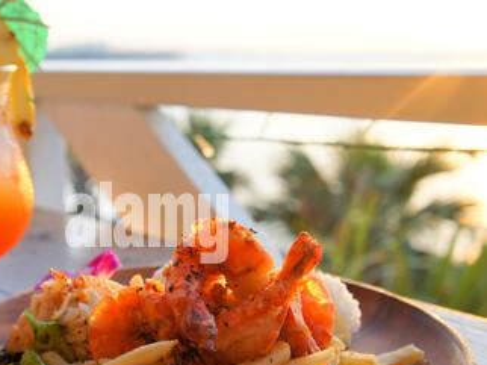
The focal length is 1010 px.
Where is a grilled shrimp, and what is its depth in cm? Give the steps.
Position in the image: (265, 308)
Edges: (223, 362), (316, 243)
Apparent size = sqrt((316 - 223)^2 + (362 - 243)^2) = 151 px
Actual size ≈ 7.3 cm
Distance from the camera = focal length * actual size / apparent size = 1010 * 7.3 / 151 = 48.8 cm
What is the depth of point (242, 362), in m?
0.482
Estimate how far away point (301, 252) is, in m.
0.482
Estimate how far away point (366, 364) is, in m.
0.513
